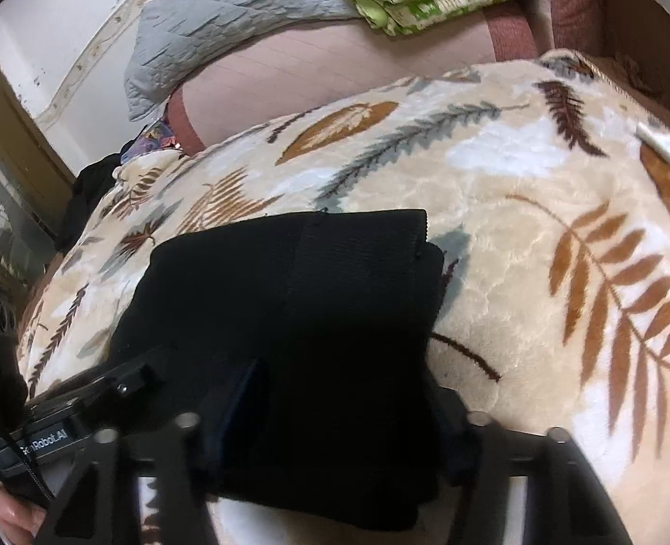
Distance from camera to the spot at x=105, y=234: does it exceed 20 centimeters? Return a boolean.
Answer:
true
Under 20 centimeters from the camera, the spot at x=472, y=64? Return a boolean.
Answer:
false
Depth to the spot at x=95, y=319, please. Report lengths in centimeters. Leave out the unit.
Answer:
27.9
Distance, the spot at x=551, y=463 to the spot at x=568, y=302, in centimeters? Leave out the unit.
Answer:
9.0
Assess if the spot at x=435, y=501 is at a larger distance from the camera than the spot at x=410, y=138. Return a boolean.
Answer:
false
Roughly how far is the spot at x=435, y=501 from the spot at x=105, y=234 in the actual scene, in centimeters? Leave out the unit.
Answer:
64.1
